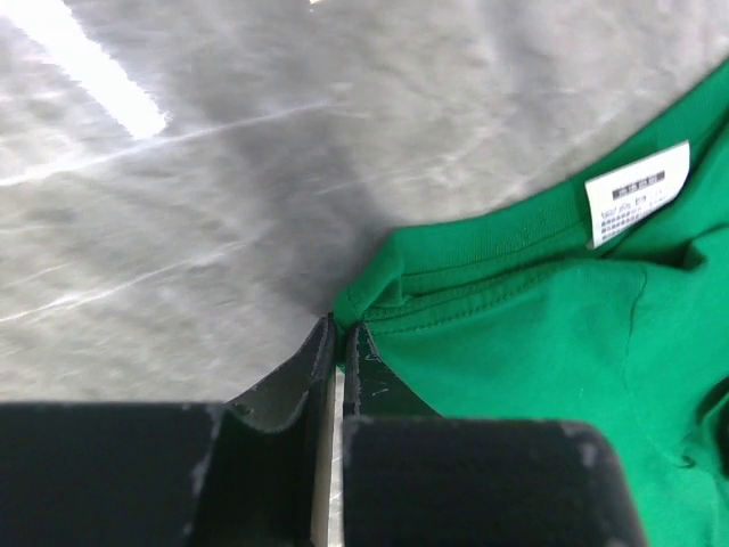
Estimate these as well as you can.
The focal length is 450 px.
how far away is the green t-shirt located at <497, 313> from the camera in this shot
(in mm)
I'd estimate 163 mm.
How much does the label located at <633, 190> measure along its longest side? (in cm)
Roughly 3.5 cm.
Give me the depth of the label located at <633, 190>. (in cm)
Looks like 14.6 cm.
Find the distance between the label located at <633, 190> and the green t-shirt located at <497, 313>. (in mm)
Estimated: 61 mm.
